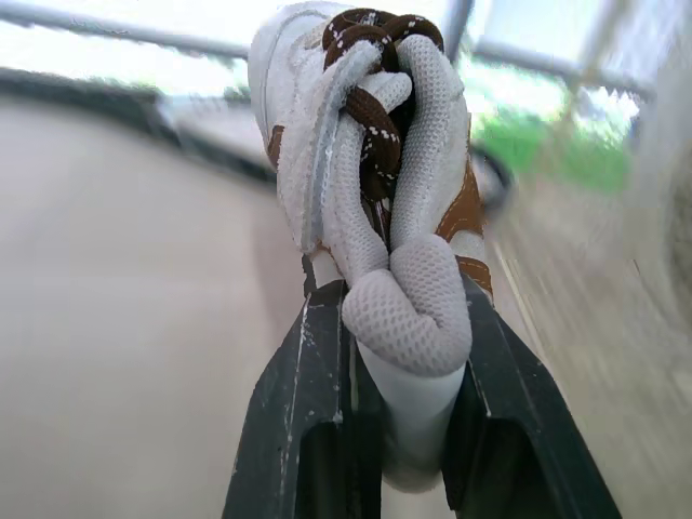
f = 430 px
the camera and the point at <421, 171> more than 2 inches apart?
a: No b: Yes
b: Yes

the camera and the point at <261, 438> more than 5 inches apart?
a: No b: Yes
a: No

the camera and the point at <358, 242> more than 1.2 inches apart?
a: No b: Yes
b: Yes

